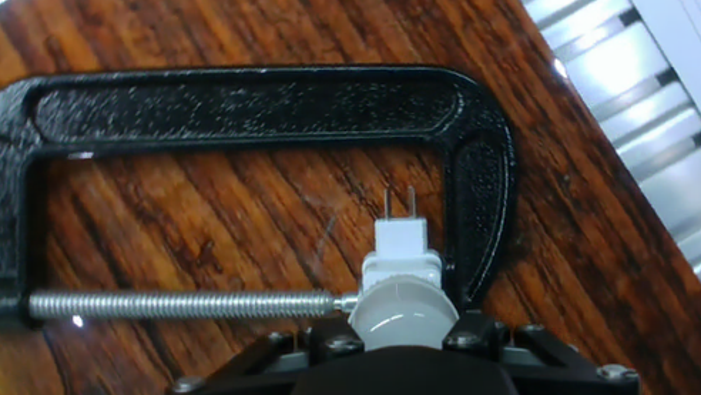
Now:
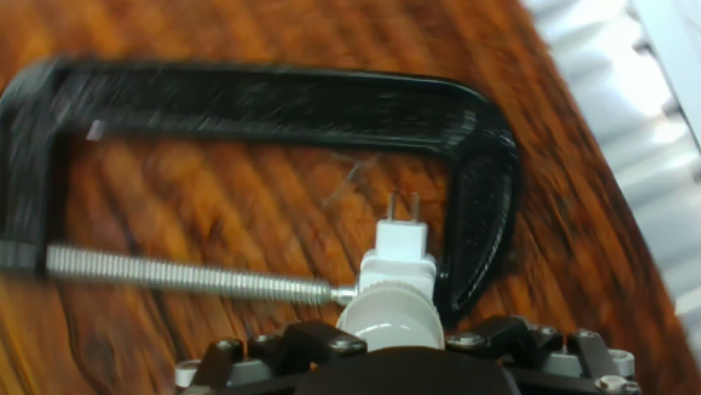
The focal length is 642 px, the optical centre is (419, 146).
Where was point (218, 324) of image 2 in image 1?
[219, 353]
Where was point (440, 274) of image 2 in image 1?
[447, 266]
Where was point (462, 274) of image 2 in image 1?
[469, 264]
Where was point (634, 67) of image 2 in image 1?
[624, 37]
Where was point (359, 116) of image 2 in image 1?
[347, 111]
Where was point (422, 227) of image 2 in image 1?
[421, 221]
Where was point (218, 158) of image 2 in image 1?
[202, 172]
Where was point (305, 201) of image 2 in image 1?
[299, 207]
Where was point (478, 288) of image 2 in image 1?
[487, 277]
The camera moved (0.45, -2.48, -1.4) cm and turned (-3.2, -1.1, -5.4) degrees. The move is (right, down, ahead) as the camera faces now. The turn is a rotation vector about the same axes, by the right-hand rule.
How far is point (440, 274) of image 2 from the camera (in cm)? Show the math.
Same point in image 1: (447, 266)
Lens distortion: small
Corrected for the turn = (447, 266) rotated by (3.2, 1.1, 5.4) degrees = (449, 232)
Parallax in y = 232 - 274 = -42 px
Pixels from centre = 232 - 146 = 86 px
Depth = (focal length * move down - pixels from centre * move ahead) / parallax = (642 * (-2.48) - 86 * (-1.4)) / (-42) = (-1592.16 - (-120.4)) / (-42) = -1471.76 / (-42) = 35.0 cm
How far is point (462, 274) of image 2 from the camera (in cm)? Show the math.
Same point in image 1: (469, 264)
Lens distortion: small
Corrected for the turn = (469, 264) rotated by (3.2, 1.1, 5.4) degrees = (471, 232)
Parallax in y = 232 - 274 = -42 px
Pixels from centre = 232 - 146 = 86 px
Depth = (focal length * move down - pixels from centre * move ahead) / parallax = (642 * (-2.48) - 86 * (-1.4)) / (-42) = (-1592.16 - (-120.4)) / (-42) = -1471.76 / (-42) = 35.0 cm
